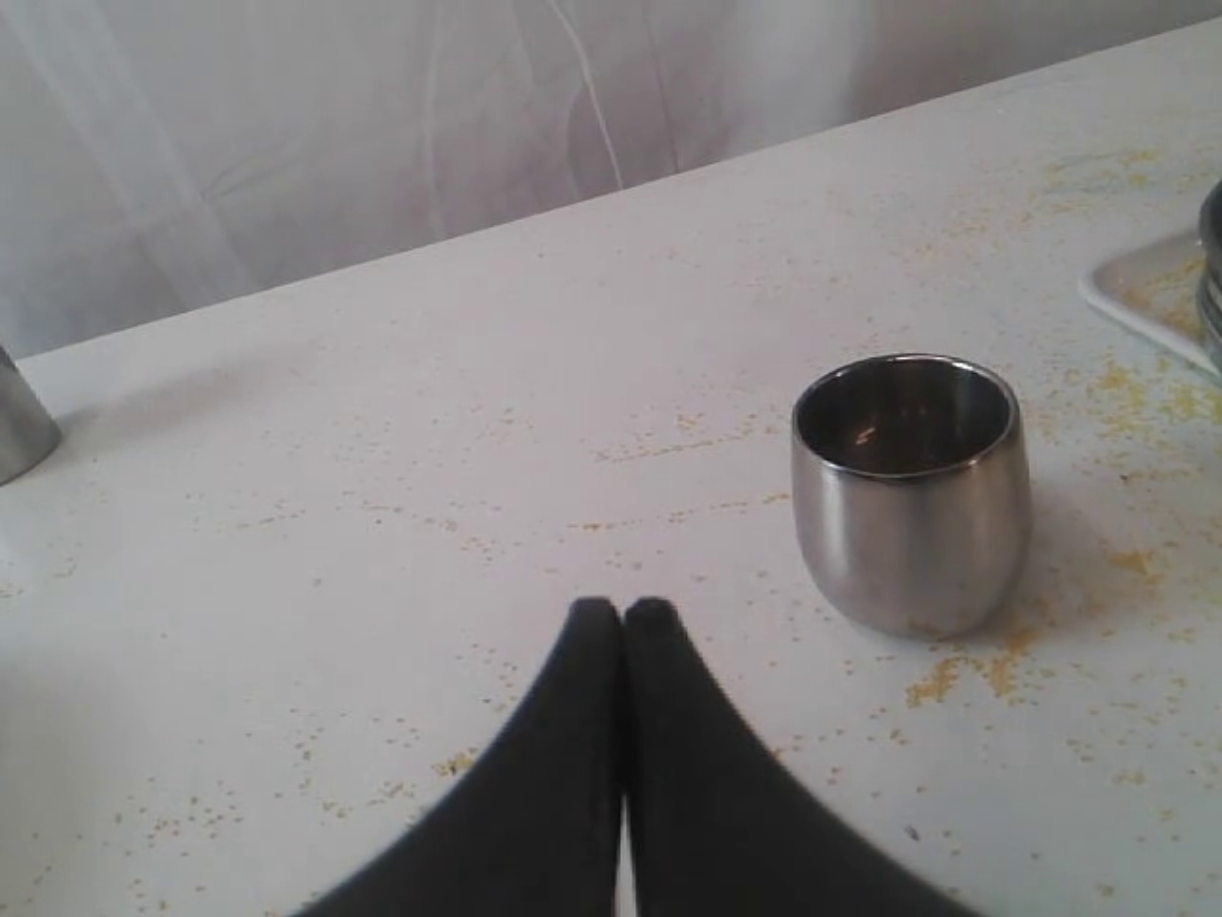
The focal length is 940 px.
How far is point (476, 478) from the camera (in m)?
0.445
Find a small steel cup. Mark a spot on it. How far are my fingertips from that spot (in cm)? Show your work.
Where the fingertips would meet: pixel (622, 667), depth ≈ 12.0 cm
Small steel cup: pixel (909, 457), depth ≈ 32.6 cm
Forward = object depth − fingertip depth = 32.6 − 12.0 = 20.6 cm
Right of the fingertips ≈ 10.2 cm
Down from the fingertips ≈ -1.8 cm
Distance = √(forward² + right² + down²) = √(20.6² + 10.2² + (-1.8)²) = 23.1 cm
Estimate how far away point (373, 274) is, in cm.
70.1
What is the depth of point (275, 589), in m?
0.413
